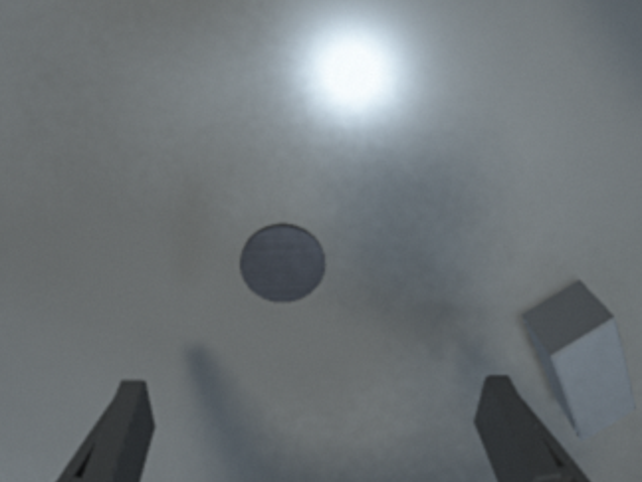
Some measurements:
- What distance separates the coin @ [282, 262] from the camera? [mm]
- That's 128 mm.
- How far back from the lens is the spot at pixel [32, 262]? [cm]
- About 12.5 cm.
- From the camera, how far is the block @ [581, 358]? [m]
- Looks like 0.123 m.
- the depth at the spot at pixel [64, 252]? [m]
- Around 0.125 m.
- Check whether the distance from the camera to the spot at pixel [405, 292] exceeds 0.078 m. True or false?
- true
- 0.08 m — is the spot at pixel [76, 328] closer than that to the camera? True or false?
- false
